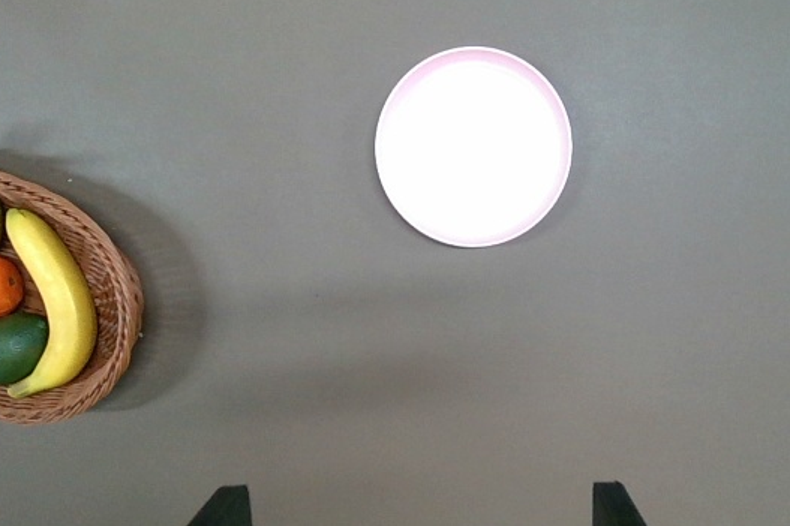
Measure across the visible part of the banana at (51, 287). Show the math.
Actual size ≈ 16.4 cm
Edge pixels: (51, 228), (52, 386)
Apparent size = √((52 - 51)² + (386 - 228)²) = 158 px
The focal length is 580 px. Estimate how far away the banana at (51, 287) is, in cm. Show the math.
Depth = focal length · actual size / apparent size = 580 · 16.4 / 158 = 60.2 cm
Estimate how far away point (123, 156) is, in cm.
60.9
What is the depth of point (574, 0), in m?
0.58
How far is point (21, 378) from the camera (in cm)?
59.3
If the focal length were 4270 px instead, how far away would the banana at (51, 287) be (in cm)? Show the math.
Depth = focal length · actual size / apparent size = 4270 · 16.4 / 158 = 443.2 cm
